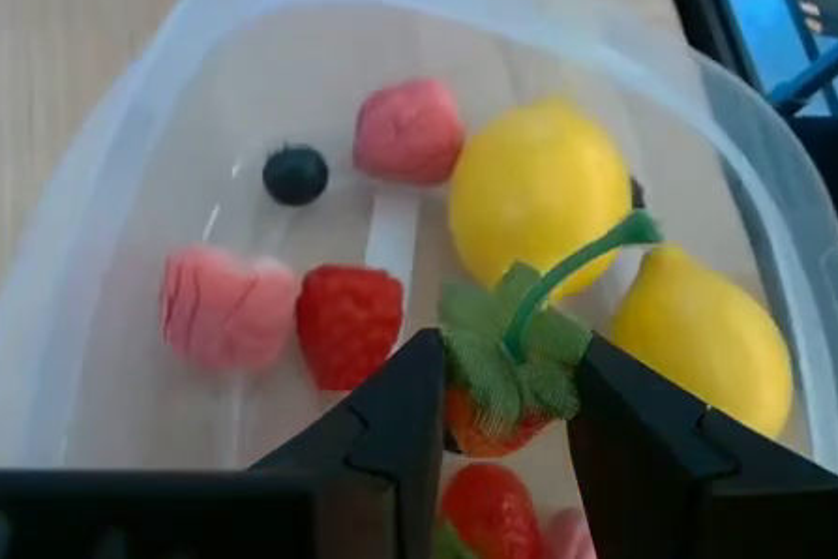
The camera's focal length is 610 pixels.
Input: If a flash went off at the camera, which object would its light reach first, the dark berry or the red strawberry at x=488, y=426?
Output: the red strawberry
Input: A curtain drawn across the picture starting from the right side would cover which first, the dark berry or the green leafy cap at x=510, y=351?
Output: the green leafy cap
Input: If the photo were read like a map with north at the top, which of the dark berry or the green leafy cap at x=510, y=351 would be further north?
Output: the dark berry
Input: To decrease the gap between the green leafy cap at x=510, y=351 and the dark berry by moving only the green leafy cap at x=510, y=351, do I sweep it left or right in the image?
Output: left
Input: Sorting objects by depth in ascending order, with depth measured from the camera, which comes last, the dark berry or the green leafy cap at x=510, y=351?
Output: the dark berry
